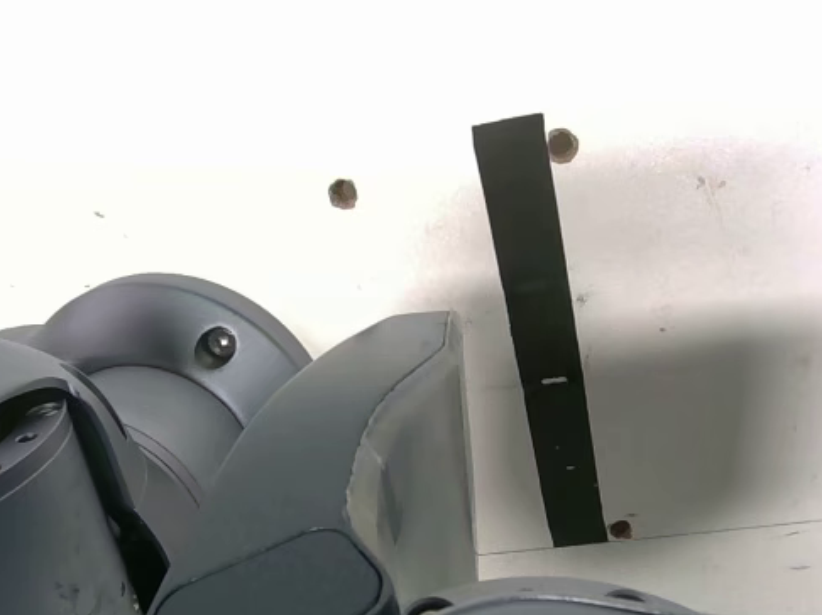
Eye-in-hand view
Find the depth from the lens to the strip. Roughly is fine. 21 cm
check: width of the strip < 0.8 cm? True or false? False
